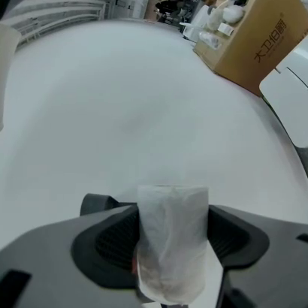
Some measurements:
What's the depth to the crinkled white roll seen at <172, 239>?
about 73 mm
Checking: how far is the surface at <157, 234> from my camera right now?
about 77 mm
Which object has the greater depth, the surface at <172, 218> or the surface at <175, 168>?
the surface at <175, 168>
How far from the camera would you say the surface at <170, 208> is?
about 73 mm
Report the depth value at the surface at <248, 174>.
about 215 mm
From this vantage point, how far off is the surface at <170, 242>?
about 72 mm
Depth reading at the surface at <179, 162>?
about 215 mm
